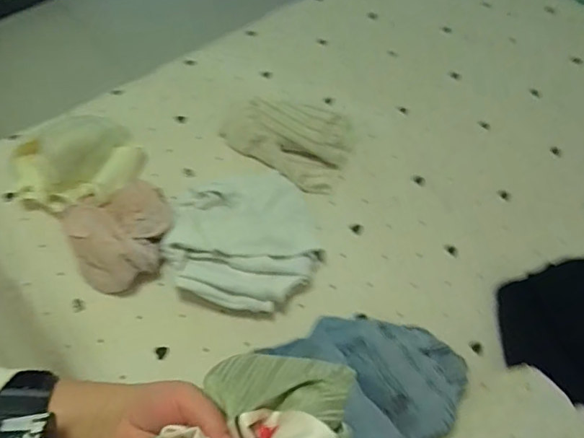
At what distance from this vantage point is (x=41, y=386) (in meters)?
0.360

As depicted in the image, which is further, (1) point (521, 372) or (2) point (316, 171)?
(2) point (316, 171)

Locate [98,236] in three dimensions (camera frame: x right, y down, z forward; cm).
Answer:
(-31.7, 2.8, 80.8)

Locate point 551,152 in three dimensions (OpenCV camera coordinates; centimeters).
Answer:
(57.3, -14.7, 108.5)

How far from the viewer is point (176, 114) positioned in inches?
41.71

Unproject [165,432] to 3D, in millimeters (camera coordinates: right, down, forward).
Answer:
(-82, 139, 321)

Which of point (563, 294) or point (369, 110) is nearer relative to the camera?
point (563, 294)

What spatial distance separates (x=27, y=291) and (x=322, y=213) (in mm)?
545

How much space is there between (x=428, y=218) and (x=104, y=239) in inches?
23.48

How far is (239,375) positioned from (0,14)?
2012 mm

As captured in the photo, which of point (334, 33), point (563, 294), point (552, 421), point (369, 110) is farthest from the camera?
point (334, 33)

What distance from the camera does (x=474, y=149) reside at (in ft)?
3.498

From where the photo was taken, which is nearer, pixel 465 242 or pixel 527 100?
pixel 465 242

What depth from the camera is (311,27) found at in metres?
1.217

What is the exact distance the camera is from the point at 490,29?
1.289 metres

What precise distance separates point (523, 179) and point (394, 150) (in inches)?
11.03

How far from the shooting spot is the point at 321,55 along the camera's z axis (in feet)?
3.869

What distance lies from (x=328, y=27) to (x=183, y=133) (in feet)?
1.539

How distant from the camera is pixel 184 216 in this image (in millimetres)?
906

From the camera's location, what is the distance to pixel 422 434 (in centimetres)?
71.7

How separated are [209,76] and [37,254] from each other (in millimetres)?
532

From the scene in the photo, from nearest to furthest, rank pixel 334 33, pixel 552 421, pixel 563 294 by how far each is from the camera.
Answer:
pixel 552 421 < pixel 563 294 < pixel 334 33

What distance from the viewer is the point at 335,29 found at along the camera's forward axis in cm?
122.0
